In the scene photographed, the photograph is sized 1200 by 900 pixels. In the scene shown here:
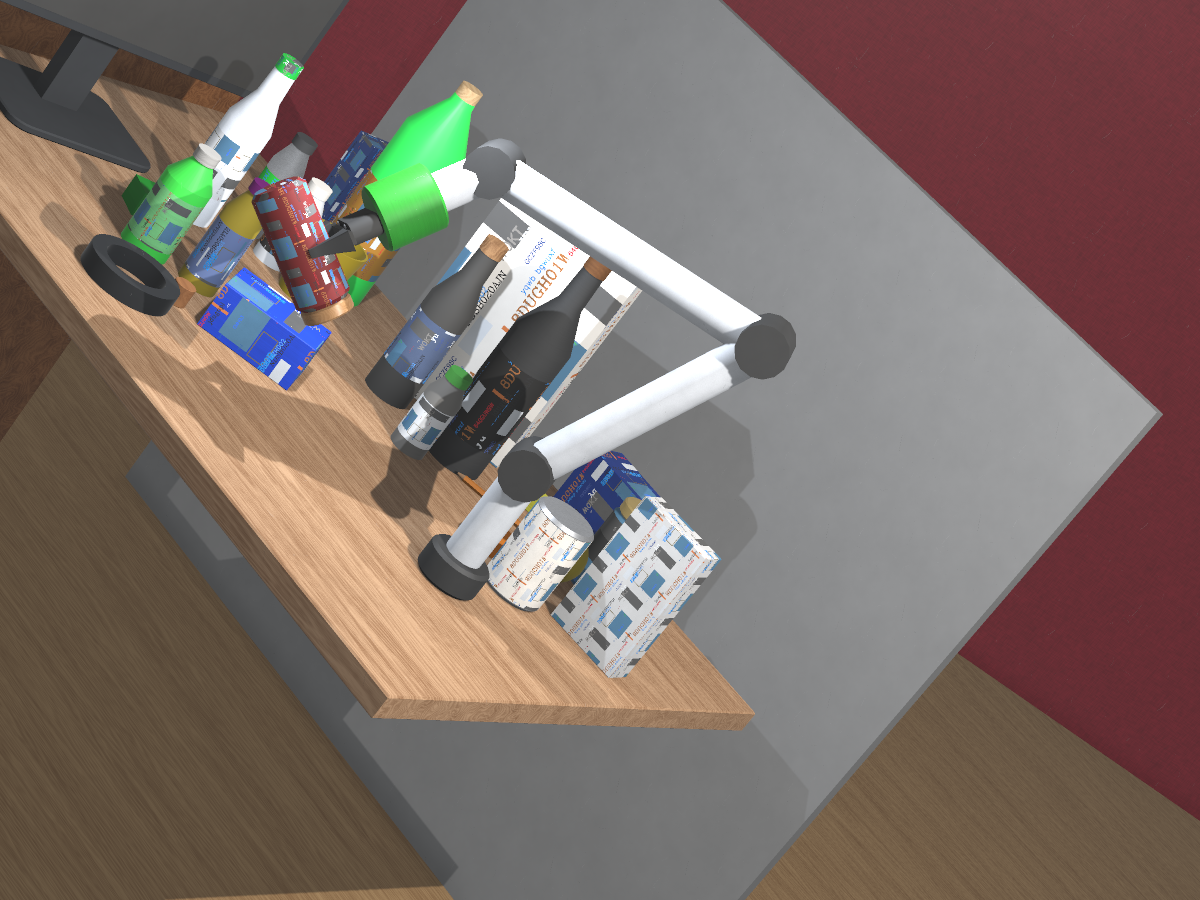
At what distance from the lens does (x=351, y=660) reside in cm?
265.5

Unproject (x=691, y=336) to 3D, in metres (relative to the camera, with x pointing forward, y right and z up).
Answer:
(3.679, 0.122, 0.151)

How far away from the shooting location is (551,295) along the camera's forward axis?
325.7 cm

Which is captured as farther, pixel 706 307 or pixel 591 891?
pixel 591 891

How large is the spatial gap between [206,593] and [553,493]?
894 mm

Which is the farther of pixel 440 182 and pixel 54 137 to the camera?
pixel 54 137

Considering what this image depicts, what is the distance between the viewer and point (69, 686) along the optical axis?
3607 millimetres

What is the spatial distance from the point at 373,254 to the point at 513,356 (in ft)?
1.103

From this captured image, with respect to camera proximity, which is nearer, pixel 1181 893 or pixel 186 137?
pixel 186 137

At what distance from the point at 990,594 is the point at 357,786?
100.0 centimetres

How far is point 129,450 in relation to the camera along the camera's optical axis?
430.2cm

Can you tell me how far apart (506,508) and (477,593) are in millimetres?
109

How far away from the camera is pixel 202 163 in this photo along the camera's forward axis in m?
3.110

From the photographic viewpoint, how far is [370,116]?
577.2 cm

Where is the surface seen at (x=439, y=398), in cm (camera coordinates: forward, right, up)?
(313.5, -18.2, 5.9)

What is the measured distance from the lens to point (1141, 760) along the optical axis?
246.90 inches

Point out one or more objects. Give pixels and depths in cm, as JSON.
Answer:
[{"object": "box", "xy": [635, 587], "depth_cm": 299.3}]

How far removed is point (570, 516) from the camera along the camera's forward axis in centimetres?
299.8
